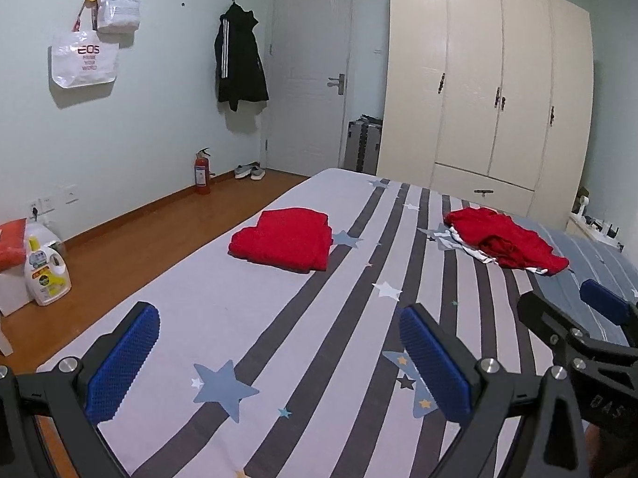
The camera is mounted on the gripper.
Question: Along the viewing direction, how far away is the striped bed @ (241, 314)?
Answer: 52.4 cm

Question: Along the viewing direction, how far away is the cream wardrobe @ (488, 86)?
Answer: 133.9 cm

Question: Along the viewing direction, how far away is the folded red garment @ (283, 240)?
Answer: 72.0 cm

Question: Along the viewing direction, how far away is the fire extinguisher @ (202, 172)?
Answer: 224.8 cm

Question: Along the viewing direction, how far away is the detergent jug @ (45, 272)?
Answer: 96.8 cm

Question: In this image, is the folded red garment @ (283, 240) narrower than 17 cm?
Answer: No

